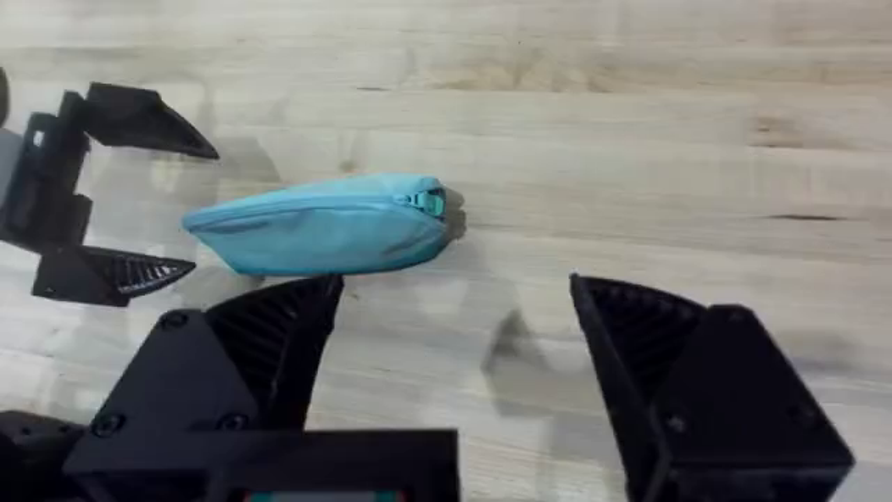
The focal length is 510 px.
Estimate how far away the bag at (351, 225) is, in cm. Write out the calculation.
True size ≈ 21.0 cm
Edge pixels: (203, 242), (443, 215)
Size in the image = √((443 − 203)² + (242 − 215)²) = 242 px
Distance from the camera = focal length × true size / size in the image = 510 × 21.0 / 242 = 44.3 cm
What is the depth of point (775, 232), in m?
0.410
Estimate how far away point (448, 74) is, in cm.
50.5
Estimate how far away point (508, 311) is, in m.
0.448
